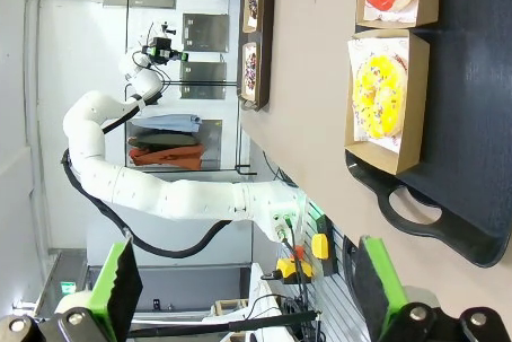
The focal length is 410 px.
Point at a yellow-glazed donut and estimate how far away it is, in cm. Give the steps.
Position in the image: (379, 82)
Endpoints: (379, 55), (379, 138)
Size in pixels = 138 - 55 = 83 px
Real size ≈ 9.1 cm
Distance from the camera = focal length · real size / size in pixels = 410 · 9.1 / 83 = 45.0 cm
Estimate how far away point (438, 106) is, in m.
0.369
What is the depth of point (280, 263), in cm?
110.5
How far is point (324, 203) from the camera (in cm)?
66.6
